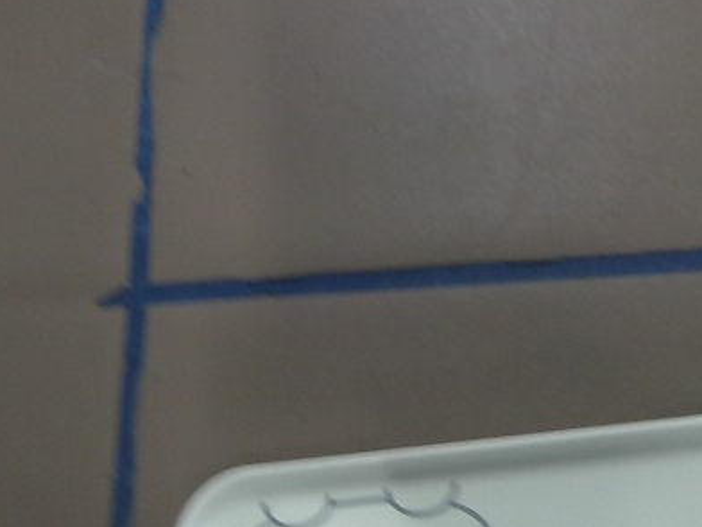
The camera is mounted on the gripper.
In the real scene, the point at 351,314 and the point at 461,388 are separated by 55 millimetres, point to point.
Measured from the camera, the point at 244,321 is 354 millimetres away.
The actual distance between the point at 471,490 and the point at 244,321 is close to 118 millimetres.
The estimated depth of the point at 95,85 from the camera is 399 millimetres.
